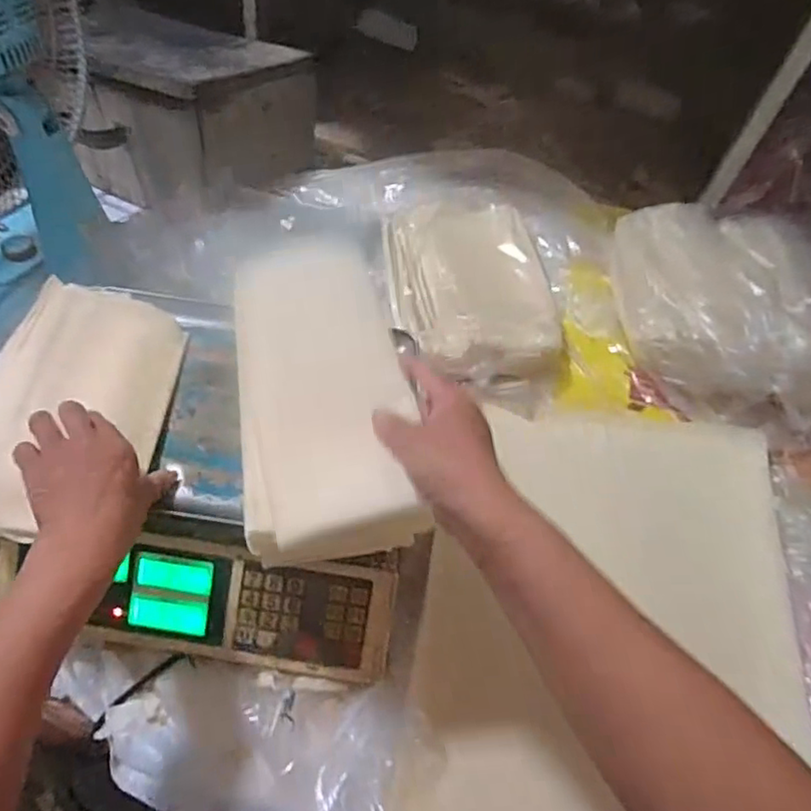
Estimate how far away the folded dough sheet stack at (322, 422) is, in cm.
49.0
